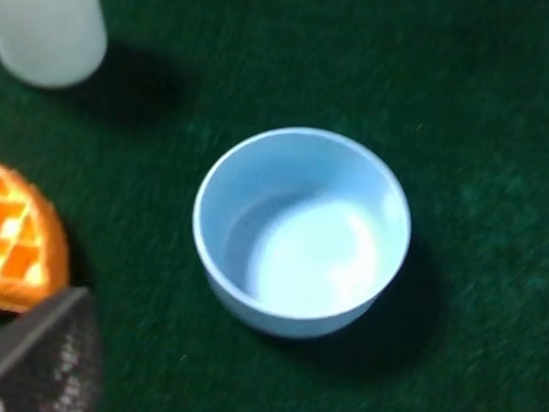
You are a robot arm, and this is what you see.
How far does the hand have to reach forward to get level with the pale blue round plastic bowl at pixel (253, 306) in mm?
171 mm along the approach axis.
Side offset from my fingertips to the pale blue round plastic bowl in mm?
Approximately 39 mm left.
